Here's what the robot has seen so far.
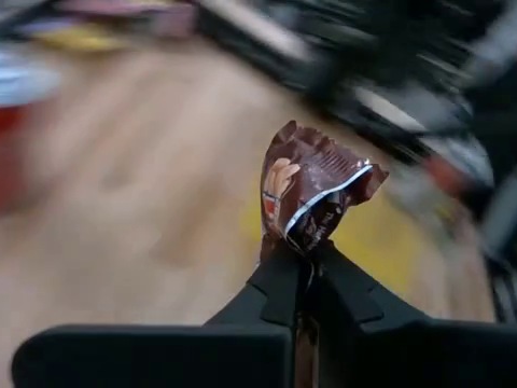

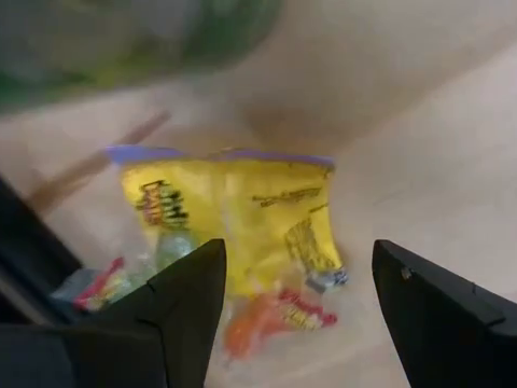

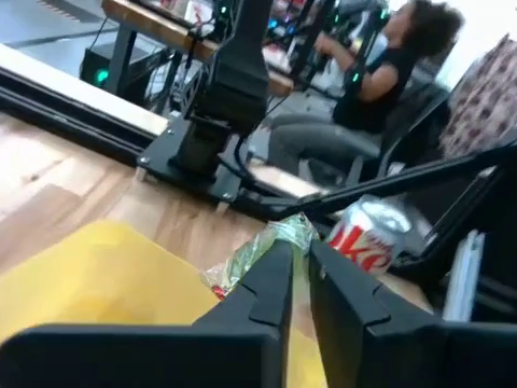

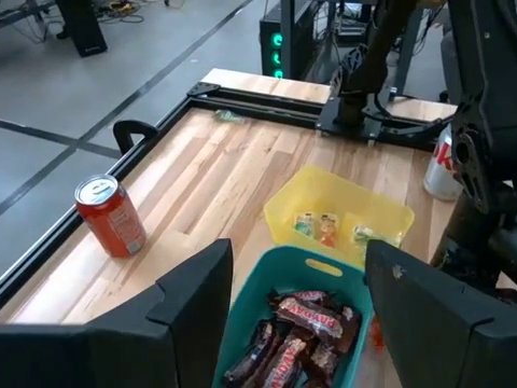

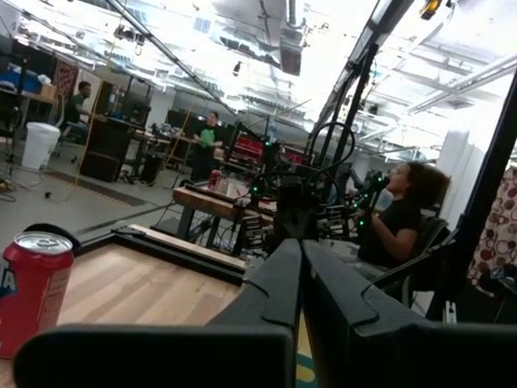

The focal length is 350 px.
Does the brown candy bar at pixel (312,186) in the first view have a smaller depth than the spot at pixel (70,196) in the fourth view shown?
yes
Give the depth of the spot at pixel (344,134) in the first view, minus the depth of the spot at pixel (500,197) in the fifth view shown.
-252.6 centimeters
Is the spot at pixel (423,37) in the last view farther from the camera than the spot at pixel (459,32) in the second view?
yes
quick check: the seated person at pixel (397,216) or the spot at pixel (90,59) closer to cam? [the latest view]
the seated person at pixel (397,216)
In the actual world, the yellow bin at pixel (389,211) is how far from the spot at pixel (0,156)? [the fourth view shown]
247.4 centimeters
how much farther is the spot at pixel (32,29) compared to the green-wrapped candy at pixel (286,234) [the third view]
293.1 centimeters
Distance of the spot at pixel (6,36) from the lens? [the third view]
269.2 centimeters
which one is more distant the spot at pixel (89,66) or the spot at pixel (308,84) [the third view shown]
the spot at pixel (89,66)
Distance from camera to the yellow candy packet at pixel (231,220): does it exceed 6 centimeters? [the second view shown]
yes
